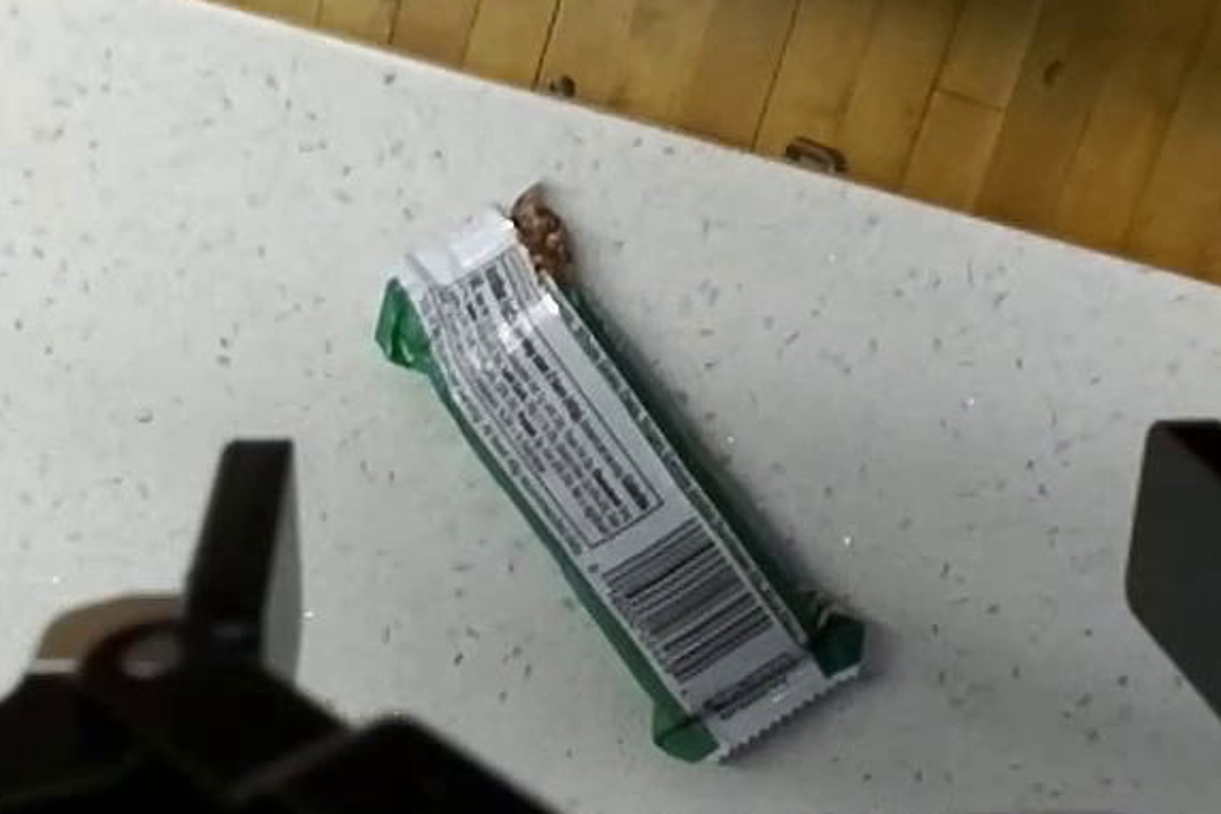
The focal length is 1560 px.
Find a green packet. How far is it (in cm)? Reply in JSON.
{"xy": [727, 636], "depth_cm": 34.2}
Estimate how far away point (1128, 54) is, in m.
1.163
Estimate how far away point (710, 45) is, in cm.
118.3
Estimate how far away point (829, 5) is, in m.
1.171
